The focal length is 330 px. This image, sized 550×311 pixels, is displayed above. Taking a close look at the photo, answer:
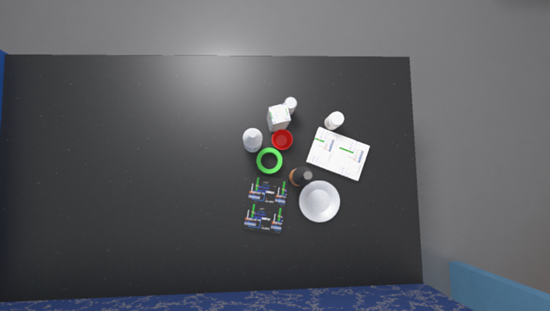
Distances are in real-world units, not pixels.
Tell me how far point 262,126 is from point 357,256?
71.7 centimetres

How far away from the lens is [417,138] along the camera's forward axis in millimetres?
2225

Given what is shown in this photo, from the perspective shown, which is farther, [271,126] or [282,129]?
[282,129]

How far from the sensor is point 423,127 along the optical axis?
2.236 metres

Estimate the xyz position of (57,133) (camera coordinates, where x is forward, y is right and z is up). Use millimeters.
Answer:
(1417, -935, 96)

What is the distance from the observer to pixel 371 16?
2283 mm

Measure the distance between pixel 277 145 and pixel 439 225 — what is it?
54.74 inches

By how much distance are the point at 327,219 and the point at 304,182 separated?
290mm

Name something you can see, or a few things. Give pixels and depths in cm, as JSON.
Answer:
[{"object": "jar", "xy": [334, 120], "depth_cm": 138.8}, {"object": "book", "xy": [338, 153], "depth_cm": 147.0}, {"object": "bowl", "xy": [282, 139], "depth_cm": 147.8}, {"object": "plate", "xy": [319, 201], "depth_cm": 146.4}]

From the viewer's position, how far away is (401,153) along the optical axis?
4.968 feet

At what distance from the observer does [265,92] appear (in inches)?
58.90

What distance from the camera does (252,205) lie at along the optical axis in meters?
1.429

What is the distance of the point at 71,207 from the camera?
4.569 feet

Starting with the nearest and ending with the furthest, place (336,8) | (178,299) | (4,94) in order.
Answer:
1. (178,299)
2. (4,94)
3. (336,8)

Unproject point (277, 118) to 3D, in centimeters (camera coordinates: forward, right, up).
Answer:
(128.3, 1.1, 14.3)

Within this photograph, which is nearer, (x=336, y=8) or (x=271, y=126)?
(x=271, y=126)

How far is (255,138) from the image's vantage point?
4.026 feet

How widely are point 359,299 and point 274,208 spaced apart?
0.492 meters
